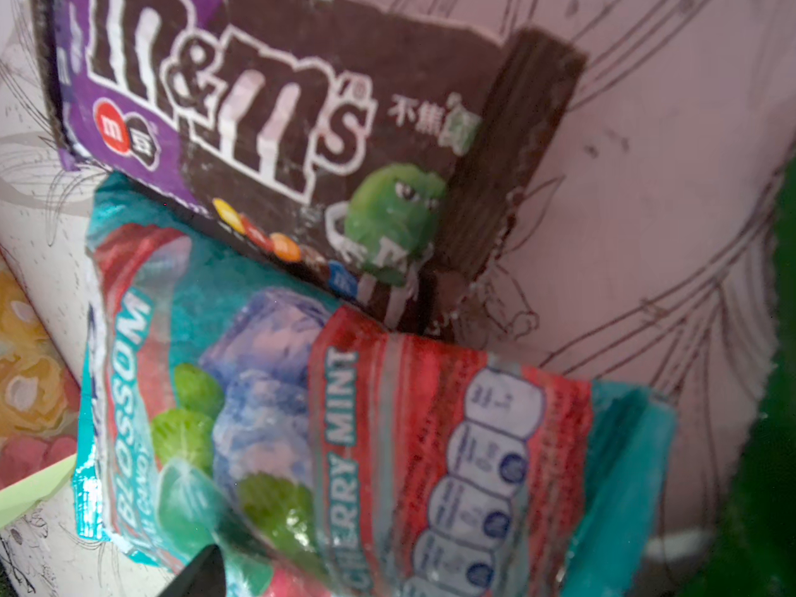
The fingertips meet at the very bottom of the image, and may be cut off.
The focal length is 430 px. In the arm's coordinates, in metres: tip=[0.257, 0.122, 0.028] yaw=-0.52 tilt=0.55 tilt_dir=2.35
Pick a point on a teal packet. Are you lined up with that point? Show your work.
Teal packet: pixel (419, 489)
Spot straight below the gripper: (388, 571)
Offset right in the image ~ 0.014 m
Offset up in the image ~ 0.034 m
Image right, in the arm's axes = (cos(yaw), sin(yaw)) = (cos(-0.52), sin(-0.52)) = (0.868, -0.497)
Image up, in the arm's axes = (-sin(yaw), cos(yaw)) = (0.497, 0.868)
Move = offset right * image right + offset up * image up = 0.014 * (0.868, -0.497) + 0.034 * (0.497, 0.868) = (0.029, 0.023) m
New position = tip + move = (0.257, 0.122) + (0.029, 0.023) = (0.286, 0.145) m
Distance to move = sqrt(0.029**2 + 0.023**2) = 0.037 m
Lined up (within 0.02 m)? 0.037 >= 0.02, so no
